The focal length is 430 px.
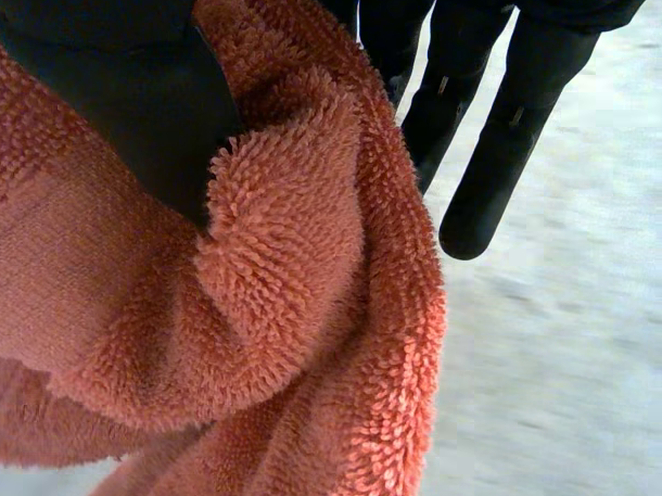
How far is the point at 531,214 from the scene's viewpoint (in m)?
0.565

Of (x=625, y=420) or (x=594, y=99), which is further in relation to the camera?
(x=594, y=99)

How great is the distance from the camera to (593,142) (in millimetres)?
599

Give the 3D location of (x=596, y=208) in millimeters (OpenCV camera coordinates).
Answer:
(354, -52, 566)

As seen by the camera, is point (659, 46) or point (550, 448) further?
point (659, 46)

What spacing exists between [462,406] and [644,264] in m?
0.301

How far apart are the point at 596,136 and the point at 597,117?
32 mm

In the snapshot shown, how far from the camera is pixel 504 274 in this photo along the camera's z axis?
0.538 metres

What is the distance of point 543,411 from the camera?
479 mm

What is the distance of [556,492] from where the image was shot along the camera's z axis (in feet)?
1.476

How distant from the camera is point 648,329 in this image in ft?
1.679

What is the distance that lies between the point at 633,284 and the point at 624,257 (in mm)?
36

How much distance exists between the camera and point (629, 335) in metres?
0.509

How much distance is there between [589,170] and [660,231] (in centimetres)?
11.7

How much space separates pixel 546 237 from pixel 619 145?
0.186 meters

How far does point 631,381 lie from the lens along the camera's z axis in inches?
19.34

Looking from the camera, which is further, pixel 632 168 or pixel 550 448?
pixel 632 168

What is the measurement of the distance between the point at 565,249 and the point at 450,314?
0.585 feet

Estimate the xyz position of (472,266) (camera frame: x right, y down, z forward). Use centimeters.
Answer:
(18.0, 2.3, 54.2)

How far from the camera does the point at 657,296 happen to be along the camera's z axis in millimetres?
523

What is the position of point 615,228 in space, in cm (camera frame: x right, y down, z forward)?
(37.4, -2.6, 55.6)
